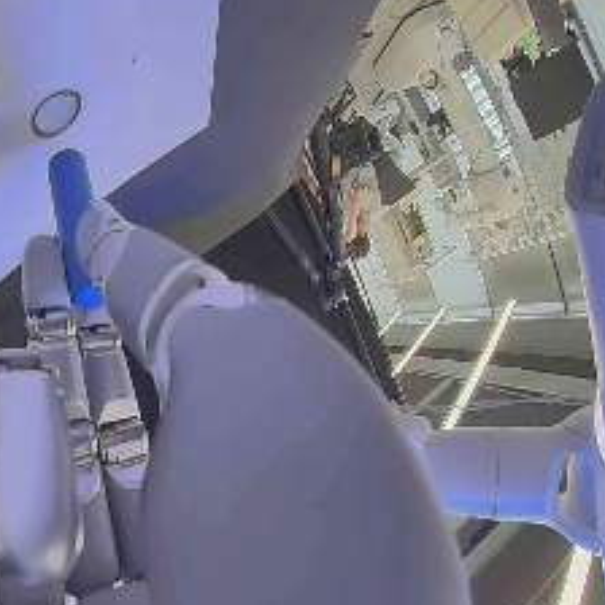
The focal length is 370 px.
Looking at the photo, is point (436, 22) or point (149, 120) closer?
point (149, 120)

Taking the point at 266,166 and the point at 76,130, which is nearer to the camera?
the point at 76,130

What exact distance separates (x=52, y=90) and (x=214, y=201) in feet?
1.022

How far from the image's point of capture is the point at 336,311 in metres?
0.748

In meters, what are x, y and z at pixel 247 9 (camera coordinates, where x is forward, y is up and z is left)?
(0.168, 0.120, 0.020)

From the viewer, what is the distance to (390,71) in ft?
8.906

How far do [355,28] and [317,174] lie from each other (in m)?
0.416

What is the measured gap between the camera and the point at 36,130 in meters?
0.117

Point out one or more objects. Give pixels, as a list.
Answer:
- peg (71, 214)

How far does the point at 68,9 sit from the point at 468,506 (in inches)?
19.52

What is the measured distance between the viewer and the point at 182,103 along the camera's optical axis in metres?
0.198

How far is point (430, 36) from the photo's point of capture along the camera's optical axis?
94.24 inches

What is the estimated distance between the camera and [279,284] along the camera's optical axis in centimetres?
72.7

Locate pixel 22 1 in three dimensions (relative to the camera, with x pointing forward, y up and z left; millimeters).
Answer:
(73, 76, 73)

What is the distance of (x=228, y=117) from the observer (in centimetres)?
25.8

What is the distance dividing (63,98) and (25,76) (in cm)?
2.3

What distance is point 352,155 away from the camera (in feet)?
9.543

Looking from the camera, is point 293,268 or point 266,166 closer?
point 266,166
